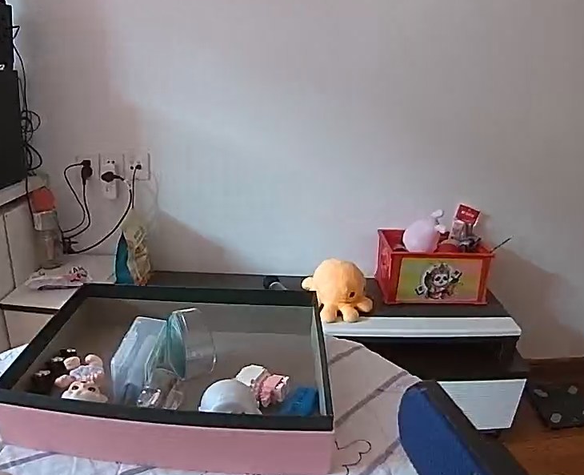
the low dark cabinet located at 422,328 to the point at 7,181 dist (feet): 4.2
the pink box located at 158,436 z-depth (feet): 1.1
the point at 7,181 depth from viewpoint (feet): 4.3
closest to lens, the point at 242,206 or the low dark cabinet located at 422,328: low dark cabinet located at 422,328
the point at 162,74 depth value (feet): 4.7
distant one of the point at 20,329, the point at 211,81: point at 211,81
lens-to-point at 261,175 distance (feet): 5.0
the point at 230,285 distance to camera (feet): 4.9
